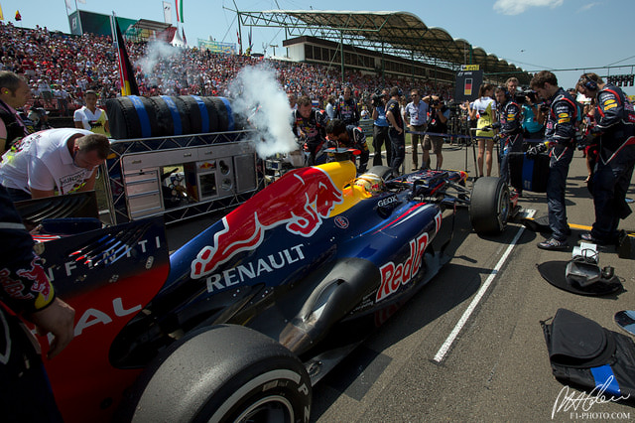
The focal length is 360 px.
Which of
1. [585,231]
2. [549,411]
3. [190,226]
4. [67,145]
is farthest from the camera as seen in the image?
[190,226]

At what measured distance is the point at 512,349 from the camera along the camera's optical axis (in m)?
2.54

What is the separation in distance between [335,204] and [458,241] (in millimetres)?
2279

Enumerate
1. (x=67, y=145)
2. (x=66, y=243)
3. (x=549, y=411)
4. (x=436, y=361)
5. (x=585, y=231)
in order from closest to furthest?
(x=66, y=243), (x=549, y=411), (x=436, y=361), (x=67, y=145), (x=585, y=231)

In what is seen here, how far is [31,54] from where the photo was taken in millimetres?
18312

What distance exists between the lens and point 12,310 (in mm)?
1091

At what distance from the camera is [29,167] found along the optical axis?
2.88 meters

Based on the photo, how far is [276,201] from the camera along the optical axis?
8.39 ft

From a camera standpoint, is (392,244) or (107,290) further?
(392,244)

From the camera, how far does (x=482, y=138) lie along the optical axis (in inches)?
287

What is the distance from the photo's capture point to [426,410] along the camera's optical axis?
6.75 ft

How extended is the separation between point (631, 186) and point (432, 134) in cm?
405

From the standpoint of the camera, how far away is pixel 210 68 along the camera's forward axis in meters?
20.0

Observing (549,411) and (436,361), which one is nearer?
(549,411)

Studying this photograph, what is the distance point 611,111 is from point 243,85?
574 cm

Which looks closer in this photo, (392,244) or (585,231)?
(392,244)

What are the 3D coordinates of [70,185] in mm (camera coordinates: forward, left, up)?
(3000, 2028, 216)

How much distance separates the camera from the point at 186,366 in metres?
1.43

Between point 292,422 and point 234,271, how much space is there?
0.93 metres

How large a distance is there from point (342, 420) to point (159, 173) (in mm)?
4707

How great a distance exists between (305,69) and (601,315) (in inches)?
1200

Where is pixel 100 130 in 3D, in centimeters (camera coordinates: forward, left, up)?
(784, 466, 174)

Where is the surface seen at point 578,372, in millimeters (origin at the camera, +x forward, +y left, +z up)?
(2209, -1583, -976)
